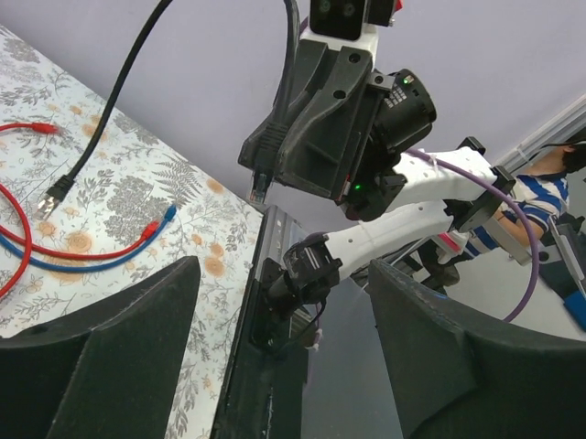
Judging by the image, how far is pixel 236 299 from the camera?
1.869 ft

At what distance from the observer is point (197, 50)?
665 millimetres

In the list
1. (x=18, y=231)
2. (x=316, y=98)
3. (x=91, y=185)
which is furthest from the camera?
(x=91, y=185)

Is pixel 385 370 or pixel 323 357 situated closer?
pixel 323 357

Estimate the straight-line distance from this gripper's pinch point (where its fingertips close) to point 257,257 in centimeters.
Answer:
53.6

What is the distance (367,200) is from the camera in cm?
36.9

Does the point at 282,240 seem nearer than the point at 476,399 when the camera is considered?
No

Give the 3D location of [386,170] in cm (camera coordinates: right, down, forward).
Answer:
(10.3, -5.4, 36.8)

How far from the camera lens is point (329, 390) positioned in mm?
575

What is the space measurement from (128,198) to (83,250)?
132 mm

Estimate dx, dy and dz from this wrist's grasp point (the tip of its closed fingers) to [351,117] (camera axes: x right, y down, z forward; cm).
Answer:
(4.4, -8.8, 8.7)

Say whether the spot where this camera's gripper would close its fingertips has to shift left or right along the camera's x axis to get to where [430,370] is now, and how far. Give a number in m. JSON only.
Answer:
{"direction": "right", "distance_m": 0.036}

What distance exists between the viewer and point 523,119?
679 mm

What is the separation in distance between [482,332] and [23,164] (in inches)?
22.07

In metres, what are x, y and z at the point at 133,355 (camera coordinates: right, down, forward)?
(-0.037, 0.033, 0.087)

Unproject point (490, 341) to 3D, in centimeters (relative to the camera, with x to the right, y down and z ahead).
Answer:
(3.7, 2.2, 6.4)

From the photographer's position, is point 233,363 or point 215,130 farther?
point 215,130

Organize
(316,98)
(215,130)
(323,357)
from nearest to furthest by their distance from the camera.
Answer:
(316,98) → (323,357) → (215,130)

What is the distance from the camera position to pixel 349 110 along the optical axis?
0.235 meters

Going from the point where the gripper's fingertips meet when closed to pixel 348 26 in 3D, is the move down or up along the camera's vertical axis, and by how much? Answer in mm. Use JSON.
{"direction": "up", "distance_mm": 159}

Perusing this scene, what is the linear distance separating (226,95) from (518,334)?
709mm

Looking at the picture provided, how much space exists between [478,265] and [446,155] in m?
2.626

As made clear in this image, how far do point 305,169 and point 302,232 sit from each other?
2.110ft

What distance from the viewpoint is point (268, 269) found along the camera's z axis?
0.665 metres

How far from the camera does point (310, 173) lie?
228mm

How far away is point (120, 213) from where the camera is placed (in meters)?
0.524

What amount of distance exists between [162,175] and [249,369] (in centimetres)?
37.3
